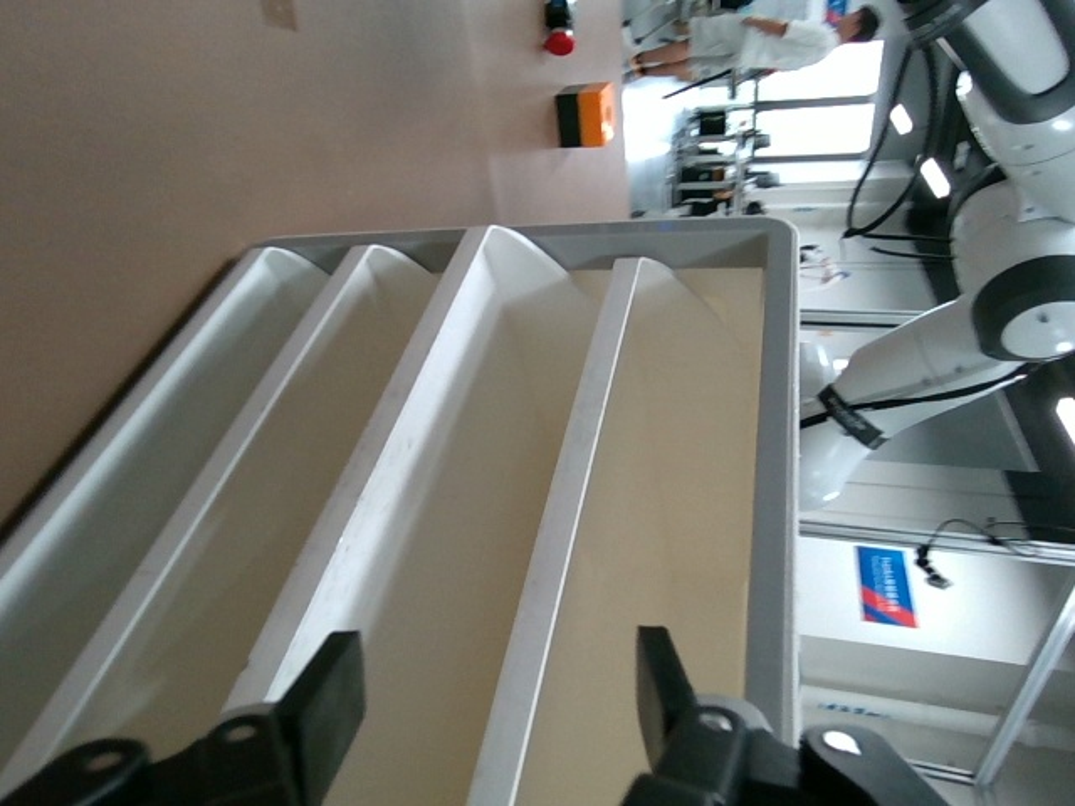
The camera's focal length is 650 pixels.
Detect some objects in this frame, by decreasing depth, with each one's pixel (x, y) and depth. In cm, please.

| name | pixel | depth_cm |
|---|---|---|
| orange and black box | [585, 111] | 87.7 |
| gray divided bin | [492, 457] | 26.9 |

